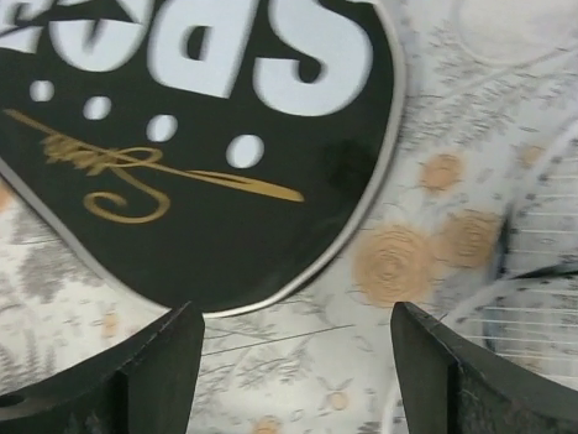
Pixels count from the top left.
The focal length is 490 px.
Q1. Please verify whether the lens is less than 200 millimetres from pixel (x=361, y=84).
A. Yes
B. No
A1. B

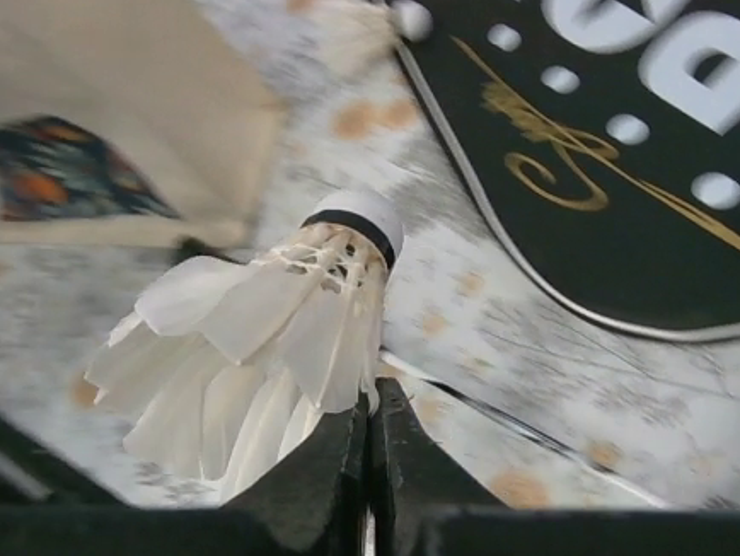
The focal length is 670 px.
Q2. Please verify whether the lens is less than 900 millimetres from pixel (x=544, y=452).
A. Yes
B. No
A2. A

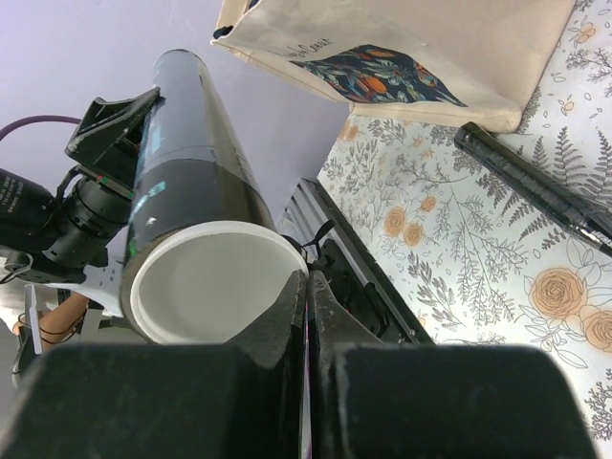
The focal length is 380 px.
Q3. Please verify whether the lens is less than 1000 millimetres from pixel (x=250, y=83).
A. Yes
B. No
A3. A

